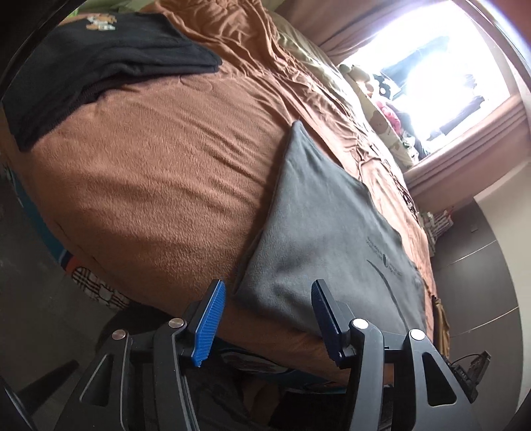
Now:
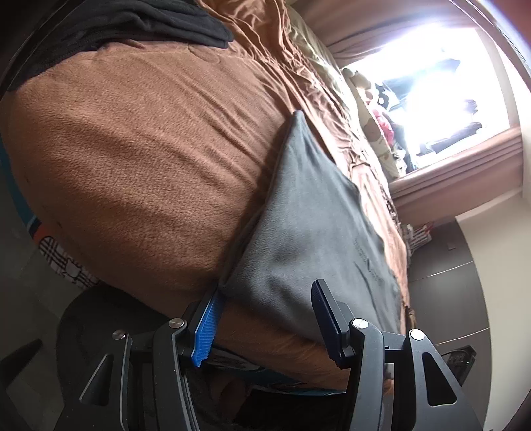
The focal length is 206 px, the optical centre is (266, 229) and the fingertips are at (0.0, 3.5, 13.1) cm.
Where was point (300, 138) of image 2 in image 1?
[299, 150]
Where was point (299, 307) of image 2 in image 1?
[305, 309]
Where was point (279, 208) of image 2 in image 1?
[278, 223]
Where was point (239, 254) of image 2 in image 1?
[245, 268]
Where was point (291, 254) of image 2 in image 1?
[294, 262]
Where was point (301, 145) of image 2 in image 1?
[300, 156]
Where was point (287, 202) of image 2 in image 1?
[286, 217]
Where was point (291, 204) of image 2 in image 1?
[291, 218]
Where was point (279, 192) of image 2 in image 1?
[278, 208]
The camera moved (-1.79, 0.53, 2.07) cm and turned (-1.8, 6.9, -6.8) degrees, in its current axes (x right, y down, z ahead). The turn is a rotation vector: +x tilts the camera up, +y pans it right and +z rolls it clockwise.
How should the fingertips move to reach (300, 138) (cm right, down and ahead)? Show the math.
Match in image 1: (299, 150)
Lens distortion: small
Without the rotation = (299, 150) rotated by (1.8, -6.9, 6.8) degrees = (284, 147)
Shift in x = 284 - 300 = -16 px
Pixels from centre = 284 - 266 = 18 px
Depth = (focal length · move right - pixels from centre · move ahead) / shift = (206 · (-1.79) - 18 · 2.07) / (-16) = (-368.74 - 37.26) / (-16) = -406 / (-16) = 25.4 cm
Right of the camera ≈ 4.5 cm
Down from the camera ≈ -12.3 cm
Offset = (right, down, depth) - fingertips = (4.5, -12.3, 25.4) - (0.0, 3.5, 13.1) = (4.5, -15.8, 12.3) cm
Would closing now pinch that exact spot? no
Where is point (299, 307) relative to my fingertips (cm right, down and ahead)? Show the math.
Match in image 1: (305, 309)
Lens distortion: small
Without the rotation = (305, 309) rotated by (1.8, -6.9, 6.8) degrees = (270, 303)
Shift in x = 270 - 299 = -29 px
Pixels from centre = 270 - 266 = 4 px
Depth = (focal length · move right - pixels from centre · move ahead) / shift = (206 · (-1.79) - 4 · 2.07) / (-29) = (-368.74 - 8.28) / (-29) = -377.02 / (-29) = 13.0 cm
Right of the camera ≈ 2.2 cm
Down from the camera ≈ 5.3 cm
Offset = (right, down, depth) - fingertips = (2.2, 5.3, 13.0) - (0.0, 3.5, 13.1) = (2.2, 1.8, -0.1) cm
Would closing now pinch that exact spot? maybe
